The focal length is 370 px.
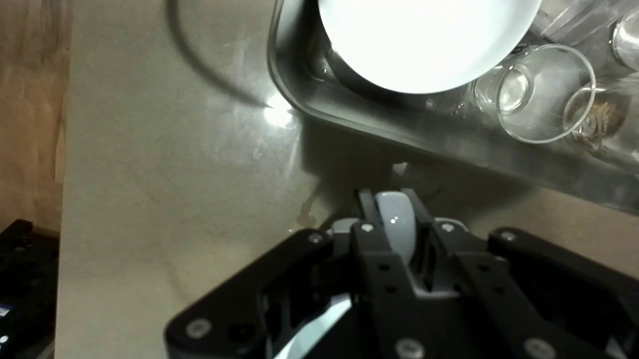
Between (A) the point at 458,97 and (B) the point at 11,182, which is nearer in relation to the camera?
(A) the point at 458,97

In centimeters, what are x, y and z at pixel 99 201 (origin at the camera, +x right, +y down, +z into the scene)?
(-12.9, 1.2, 21.3)

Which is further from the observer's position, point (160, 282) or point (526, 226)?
point (160, 282)

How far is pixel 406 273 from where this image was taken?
0.316 ft

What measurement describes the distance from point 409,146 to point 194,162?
0.386 feet

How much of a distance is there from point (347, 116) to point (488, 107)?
0.627 ft

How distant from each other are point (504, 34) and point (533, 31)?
0.140ft

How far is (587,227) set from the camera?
0.689 feet

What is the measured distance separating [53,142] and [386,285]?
151.7 cm

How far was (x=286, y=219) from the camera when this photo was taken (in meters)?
0.214

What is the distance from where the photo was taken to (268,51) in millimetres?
184

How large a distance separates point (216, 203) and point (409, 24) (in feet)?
0.642

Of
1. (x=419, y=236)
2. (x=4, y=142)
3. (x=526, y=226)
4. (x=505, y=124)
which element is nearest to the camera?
(x=419, y=236)

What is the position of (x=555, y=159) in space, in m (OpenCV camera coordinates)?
(0.221, -0.021, 0.346)

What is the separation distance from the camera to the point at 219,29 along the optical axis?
0.585 feet

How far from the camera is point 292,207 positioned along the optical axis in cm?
21.1

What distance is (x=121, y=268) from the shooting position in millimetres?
230

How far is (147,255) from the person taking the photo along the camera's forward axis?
225 millimetres

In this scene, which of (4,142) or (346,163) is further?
(4,142)

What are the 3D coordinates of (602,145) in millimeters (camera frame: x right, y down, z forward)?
(267, -34, 349)

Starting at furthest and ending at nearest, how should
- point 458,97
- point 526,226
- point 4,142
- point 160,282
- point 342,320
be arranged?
point 4,142
point 458,97
point 160,282
point 526,226
point 342,320

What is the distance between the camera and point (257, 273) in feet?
0.336

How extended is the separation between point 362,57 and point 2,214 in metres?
1.658
